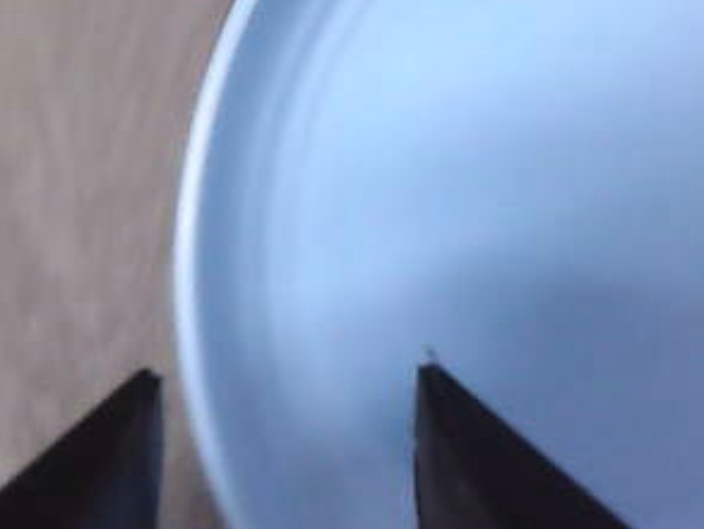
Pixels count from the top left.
**Question:** Estimate the distance between the camera and the blue plate at 649,126.
A. 20 centimeters B. 10 centimeters
**Answer:** A

**Question:** Give me the range from the camera to the point at 426,191.
A. 19 centimeters B. 33 centimeters
**Answer:** A

**Question:** How far does the point at 8,470 lie from the point of view of this shot?
A. 37 centimeters B. 19 centimeters C. 70 centimeters
**Answer:** B

**Question:** please estimate depth for the point at 503,402
A. 40 centimeters B. 20 centimeters C. 10 centimeters
**Answer:** B

